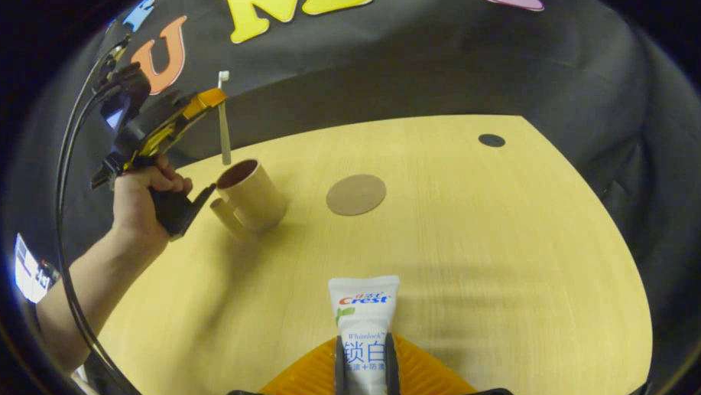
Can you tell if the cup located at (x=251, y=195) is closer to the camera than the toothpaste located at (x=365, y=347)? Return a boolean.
False
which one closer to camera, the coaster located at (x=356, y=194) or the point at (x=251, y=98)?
coaster located at (x=356, y=194)
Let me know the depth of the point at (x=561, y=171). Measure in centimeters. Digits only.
31.5
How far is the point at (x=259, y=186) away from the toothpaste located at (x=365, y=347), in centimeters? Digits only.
27.6
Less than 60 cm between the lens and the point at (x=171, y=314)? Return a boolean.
True
